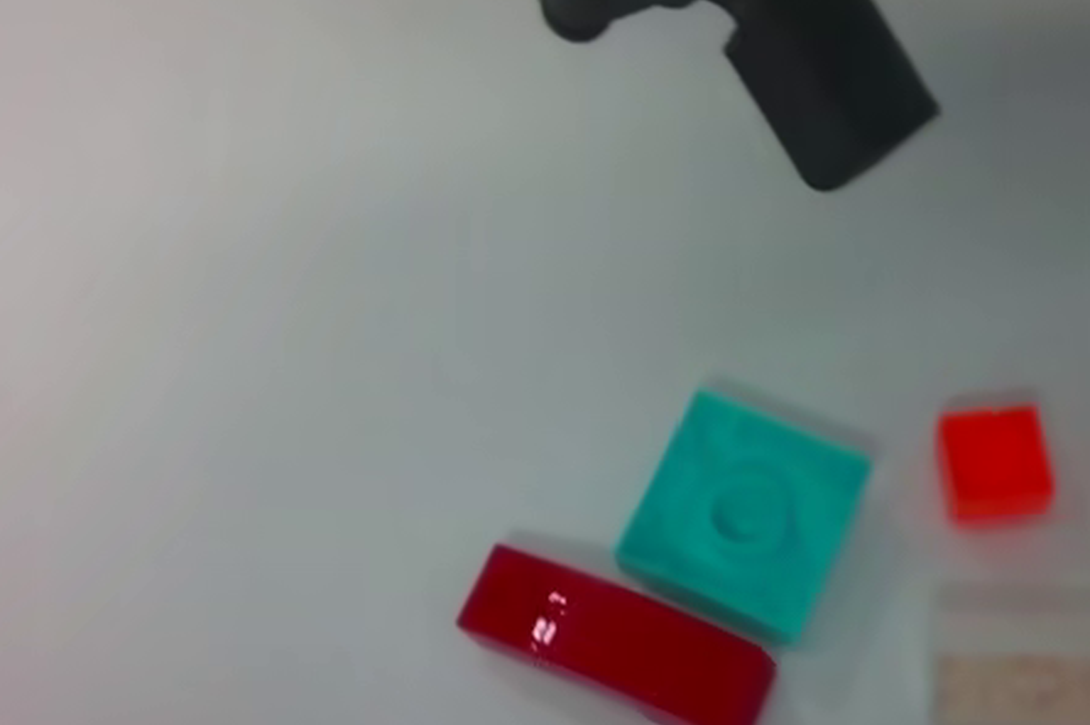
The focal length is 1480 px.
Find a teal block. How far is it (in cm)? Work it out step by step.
Location: (736, 532)
Edges: (701, 608), (785, 422)
Apparent span = √((785 − 701)² + (608 − 422)²) = 204 px
Real span ≈ 3.4 cm
Distance = focal length × real span ÷ apparent span = 1480 × 3.4 ÷ 204 = 24.7 cm
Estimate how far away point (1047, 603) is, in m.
0.24
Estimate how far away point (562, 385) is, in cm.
25.6
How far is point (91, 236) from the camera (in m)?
0.27
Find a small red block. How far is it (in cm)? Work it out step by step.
Location: (704, 679)
Edges: (479, 582), (759, 705)
Apparent span = √((759 − 479)² + (705 − 582)²) = 306 px
Real span ≈ 4.8 cm
Distance = focal length × real span ÷ apparent span = 1480 × 4.8 ÷ 306 = 23.2 cm
